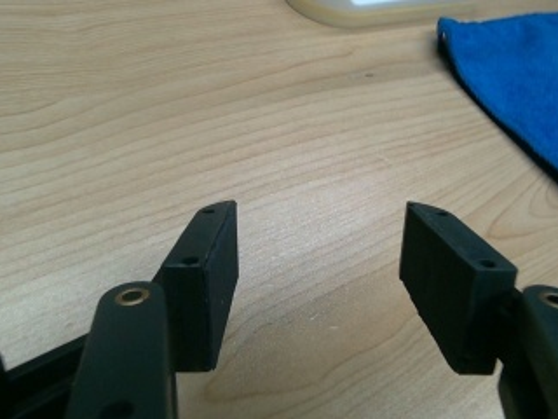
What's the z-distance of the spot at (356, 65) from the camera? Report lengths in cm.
21.7 cm

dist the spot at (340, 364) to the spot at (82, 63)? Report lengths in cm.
16.8 cm

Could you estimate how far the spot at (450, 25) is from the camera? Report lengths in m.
0.247 m

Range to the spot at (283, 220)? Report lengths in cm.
14.7 cm

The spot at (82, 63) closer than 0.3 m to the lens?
yes

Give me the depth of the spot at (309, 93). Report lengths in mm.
193 mm

